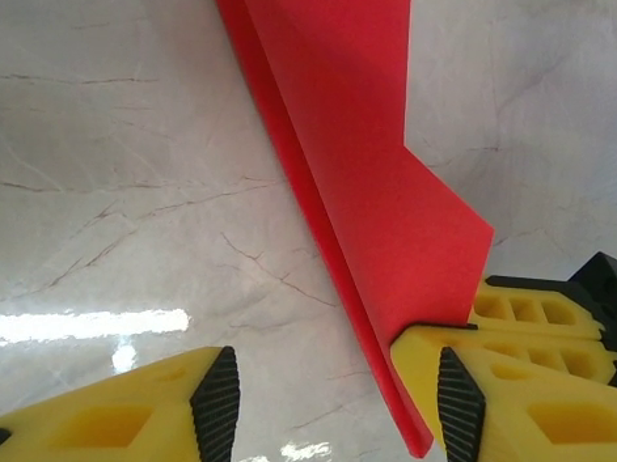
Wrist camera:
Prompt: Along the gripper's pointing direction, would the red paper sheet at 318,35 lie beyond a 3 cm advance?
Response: Yep.

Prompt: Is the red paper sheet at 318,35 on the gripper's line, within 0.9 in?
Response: Nope.

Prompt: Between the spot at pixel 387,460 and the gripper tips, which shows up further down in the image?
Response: The spot at pixel 387,460.

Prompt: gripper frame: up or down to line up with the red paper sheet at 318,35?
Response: Up.

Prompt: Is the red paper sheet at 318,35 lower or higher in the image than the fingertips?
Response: Higher.

